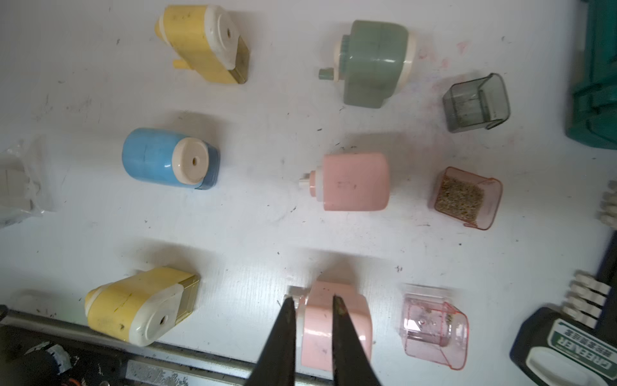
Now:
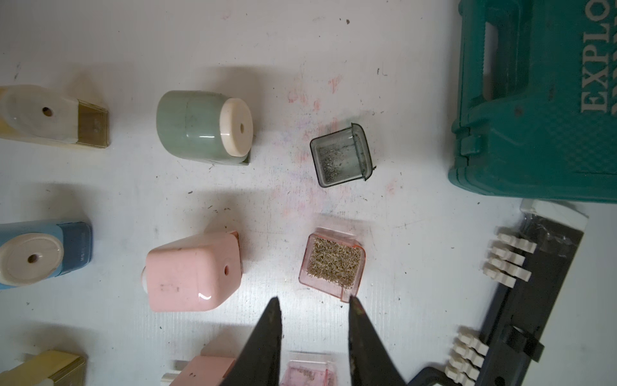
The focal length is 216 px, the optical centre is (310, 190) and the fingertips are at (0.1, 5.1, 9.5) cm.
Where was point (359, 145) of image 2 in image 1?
[484, 99]
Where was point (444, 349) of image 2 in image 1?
[560, 291]
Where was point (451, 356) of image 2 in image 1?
[567, 297]
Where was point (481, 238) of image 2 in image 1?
[595, 190]
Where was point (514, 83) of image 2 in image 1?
out of view
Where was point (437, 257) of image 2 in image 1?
[553, 205]
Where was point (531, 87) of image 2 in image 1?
out of view
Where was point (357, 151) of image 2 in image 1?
[482, 104]
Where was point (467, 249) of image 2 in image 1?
[582, 199]
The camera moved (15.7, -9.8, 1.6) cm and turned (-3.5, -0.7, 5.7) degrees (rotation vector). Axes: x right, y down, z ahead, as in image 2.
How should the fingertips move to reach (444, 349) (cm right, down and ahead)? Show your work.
In image 1: (560, 291)
Lens distortion: small
Corrected for the turn = (560, 291) rotated by (3.5, 0.7, -5.7) degrees = (569, 252)
Shift in x = 569 - 444 = 125 px
Pixels from centre = 569 - 310 = 259 px
Depth = (focal length · move right - pixels from centre · move ahead) / shift = (216 · 15.7 - 259 · 1.6) / 125 = (3391.2 - 414.4) / 125 = 2976.8 / 125 = 23.8 cm
Right of the camera ≈ 14.7 cm
Down from the camera ≈ 16.4 cm
From the fingertips = (right, down, depth) - fingertips = (14.7, 16.4, 23.8) - (0.1, 5.1, 9.5) = (14.6, 11.3, 14.3) cm
Between the fingers? no
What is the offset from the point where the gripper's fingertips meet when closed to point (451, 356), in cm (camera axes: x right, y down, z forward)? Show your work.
In image 1: (567, 297)
Lens distortion: small
Corrected for the turn = (567, 297) rotated by (3.5, 0.7, -5.7) degrees = (576, 257)
Shift in x = 576 - 451 = 125 px
Pixels from centre = 576 - 310 = 266 px
Depth = (focal length · move right - pixels from centre · move ahead) / shift = (216 · 15.7 - 266 · 1.6) / 125 = (3391.2 - 425.6) / 125 = 2965.6 / 125 = 23.7 cm
Right of the camera ≈ 15.4 cm
Down from the camera ≈ 17.0 cm
From the fingertips = (right, down, depth) - fingertips = (15.4, 17.0, 23.7) - (0.1, 5.1, 9.5) = (15.3, 11.9, 14.2) cm
Between the fingers? no
